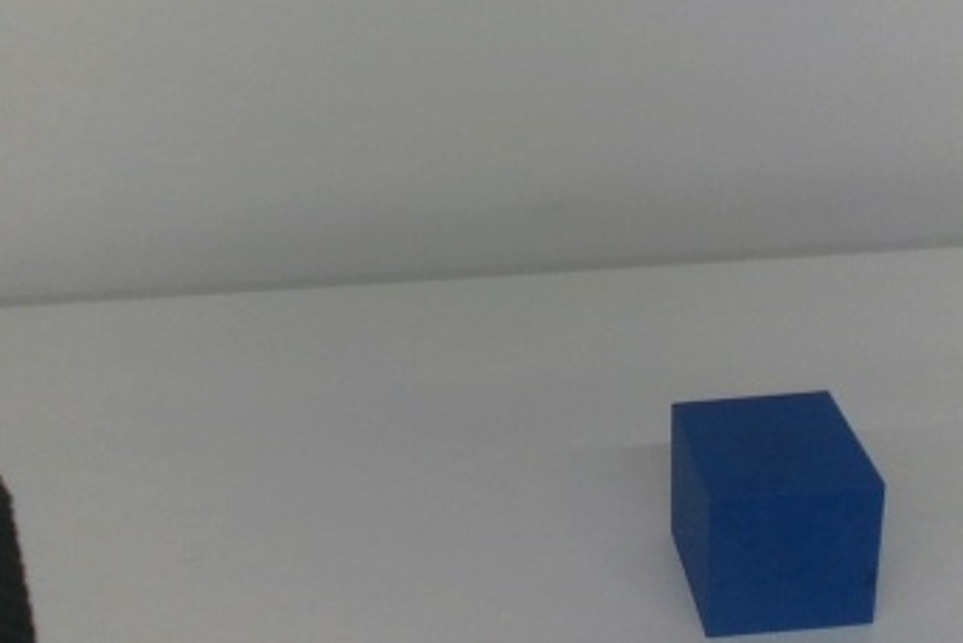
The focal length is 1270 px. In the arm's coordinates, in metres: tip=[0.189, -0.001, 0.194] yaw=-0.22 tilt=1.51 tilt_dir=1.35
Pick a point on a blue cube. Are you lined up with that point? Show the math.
Blue cube: pixel (779, 515)
Going straight down, the gripper lands: below the image
Offset right in the image ≈ 0.078 m
Offset up in the image ≈ 0.192 m
Image right, in the arm's axes = (cos(yaw), sin(yaw)) = (cos(-0.22), sin(-0.22)) = (0.976, -0.218)
Image up, in the arm's axes = (-sin(yaw), cos(yaw)) = (0.218, 0.976)
Move = offset right × image right + offset up × image up = 0.078 × (0.976, -0.218) + 0.192 × (0.218, 0.976) = (0.118, 0.170) m
New position = tip + move = (0.189, -0.001) + (0.118, 0.170) = (0.307, 0.169) m
Distance to move = √(0.118² + 0.170²) = 0.207 m
Lined up (within 0.02 m)? 0.207 ≥ 0.02, so no
